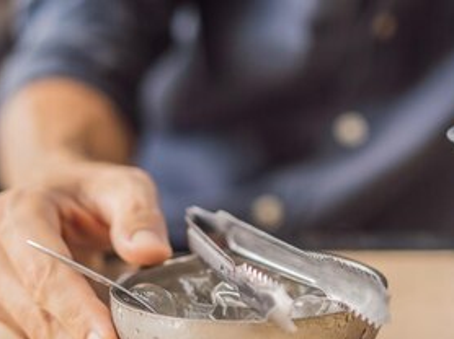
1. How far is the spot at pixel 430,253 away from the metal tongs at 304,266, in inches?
Approximately 9.2 in.
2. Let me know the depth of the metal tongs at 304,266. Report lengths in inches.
Approximately 30.9 in.
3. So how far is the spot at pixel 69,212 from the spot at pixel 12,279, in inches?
Approximately 2.0 in.
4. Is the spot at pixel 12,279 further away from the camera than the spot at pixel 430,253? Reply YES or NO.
NO.
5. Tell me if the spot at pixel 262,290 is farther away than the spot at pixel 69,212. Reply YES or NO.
NO.
